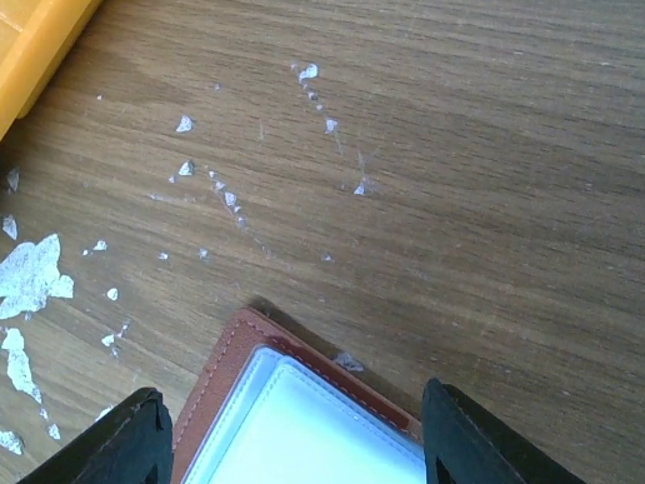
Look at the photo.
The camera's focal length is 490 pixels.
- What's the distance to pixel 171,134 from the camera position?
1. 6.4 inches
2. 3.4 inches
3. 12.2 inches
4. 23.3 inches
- 1
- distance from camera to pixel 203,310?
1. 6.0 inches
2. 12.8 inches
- 1
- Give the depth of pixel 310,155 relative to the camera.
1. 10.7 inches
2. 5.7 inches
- 2
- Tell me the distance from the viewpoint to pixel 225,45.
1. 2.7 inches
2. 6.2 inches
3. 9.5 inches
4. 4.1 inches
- 2
